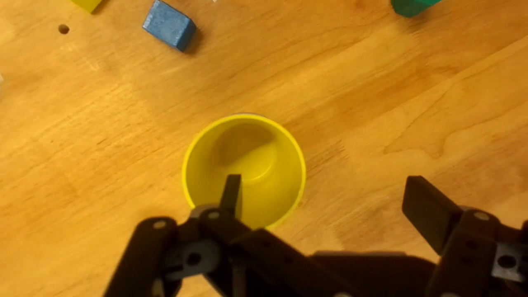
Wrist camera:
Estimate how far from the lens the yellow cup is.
31cm.
